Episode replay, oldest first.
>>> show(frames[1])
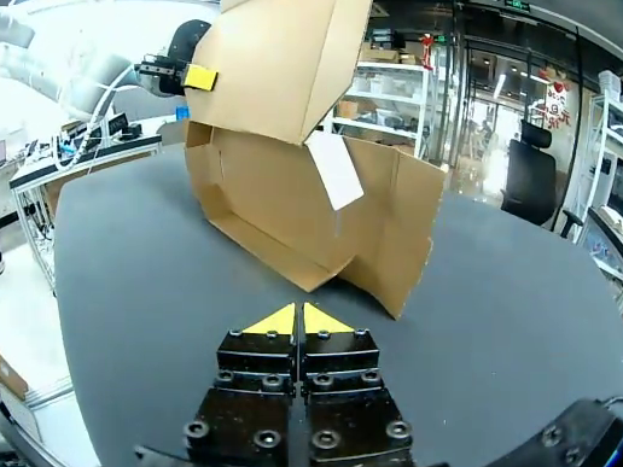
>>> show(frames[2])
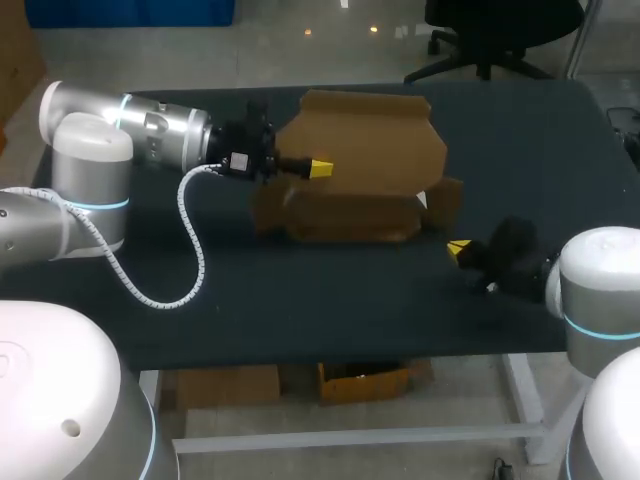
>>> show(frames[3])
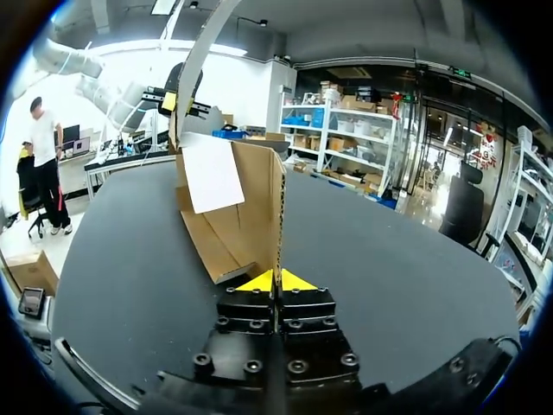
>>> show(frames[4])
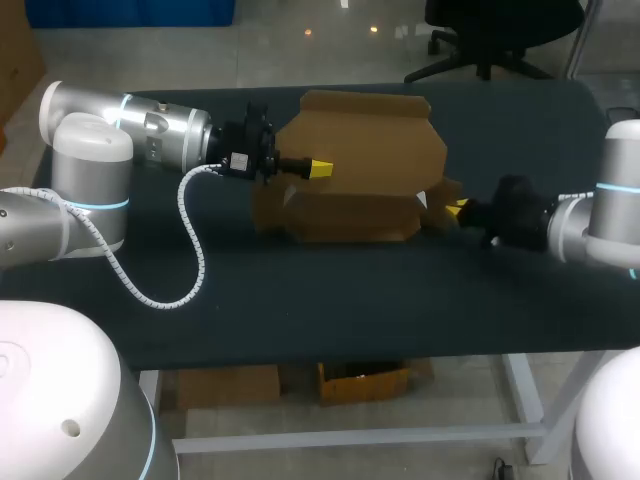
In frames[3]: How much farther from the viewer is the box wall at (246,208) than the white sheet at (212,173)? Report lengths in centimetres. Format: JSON {"value_cm": 3}
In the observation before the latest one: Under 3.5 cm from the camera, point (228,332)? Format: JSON {"value": false}
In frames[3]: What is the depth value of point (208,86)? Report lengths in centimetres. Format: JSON {"value_cm": 266}
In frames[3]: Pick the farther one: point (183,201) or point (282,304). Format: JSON {"value": "point (183,201)"}
